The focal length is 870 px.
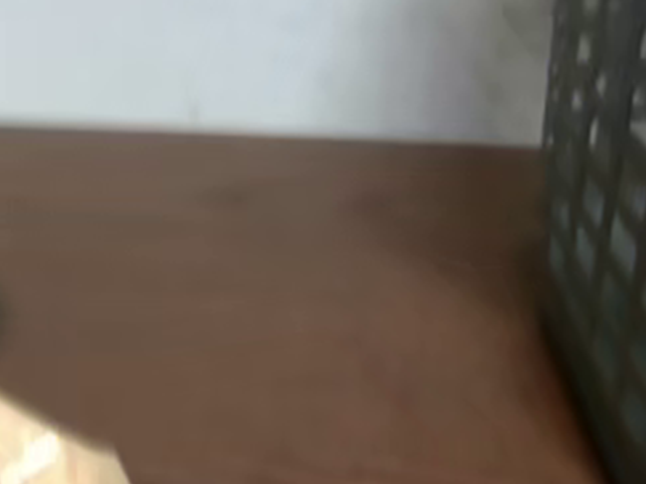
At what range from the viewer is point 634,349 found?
315 mm

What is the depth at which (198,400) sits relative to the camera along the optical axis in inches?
14.68

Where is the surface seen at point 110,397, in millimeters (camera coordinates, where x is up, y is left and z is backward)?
(-68, 93, -368)

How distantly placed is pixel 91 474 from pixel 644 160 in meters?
0.21

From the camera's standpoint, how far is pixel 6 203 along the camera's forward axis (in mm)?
511

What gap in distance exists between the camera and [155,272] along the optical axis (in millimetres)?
457

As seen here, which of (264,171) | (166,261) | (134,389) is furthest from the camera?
(264,171)

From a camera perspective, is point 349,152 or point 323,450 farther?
point 349,152

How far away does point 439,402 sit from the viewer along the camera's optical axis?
38.9 centimetres

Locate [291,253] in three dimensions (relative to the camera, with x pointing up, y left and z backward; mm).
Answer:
(-7, 19, -486)

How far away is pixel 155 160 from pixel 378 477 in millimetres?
304

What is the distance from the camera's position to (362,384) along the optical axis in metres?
0.39

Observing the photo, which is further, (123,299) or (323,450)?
(123,299)

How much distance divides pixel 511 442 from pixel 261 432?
0.334 feet

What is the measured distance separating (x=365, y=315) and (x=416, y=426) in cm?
8.1

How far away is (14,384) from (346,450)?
0.483 ft

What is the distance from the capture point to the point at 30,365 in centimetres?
38.0

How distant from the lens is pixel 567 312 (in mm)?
394

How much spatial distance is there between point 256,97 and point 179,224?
14.9 centimetres

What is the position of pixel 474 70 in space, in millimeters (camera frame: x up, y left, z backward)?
(117, -99, -614)

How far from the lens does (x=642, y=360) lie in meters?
0.31

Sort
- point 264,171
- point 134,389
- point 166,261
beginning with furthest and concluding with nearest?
point 264,171, point 166,261, point 134,389
